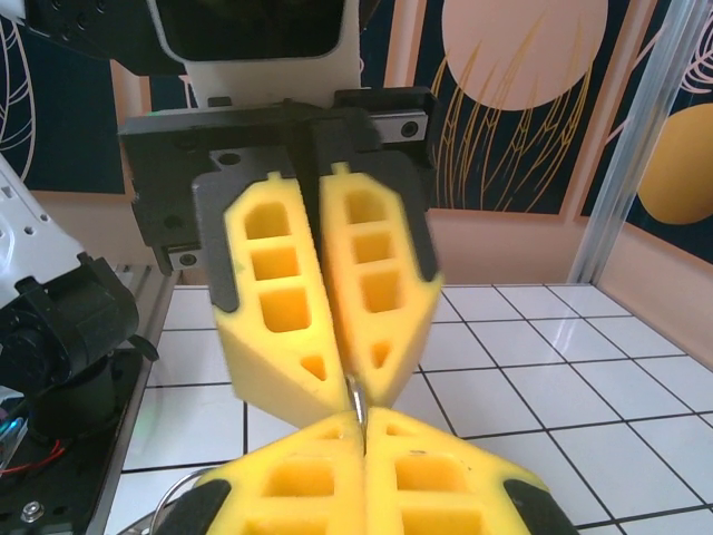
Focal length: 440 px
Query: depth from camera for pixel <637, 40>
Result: 66.2 cm
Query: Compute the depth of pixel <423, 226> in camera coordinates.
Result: 11.4 cm
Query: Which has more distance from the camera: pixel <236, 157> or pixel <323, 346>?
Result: pixel <236, 157>
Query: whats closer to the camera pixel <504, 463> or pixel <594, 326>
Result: pixel <504, 463>
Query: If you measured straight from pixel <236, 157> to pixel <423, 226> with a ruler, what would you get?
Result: 5.5 cm
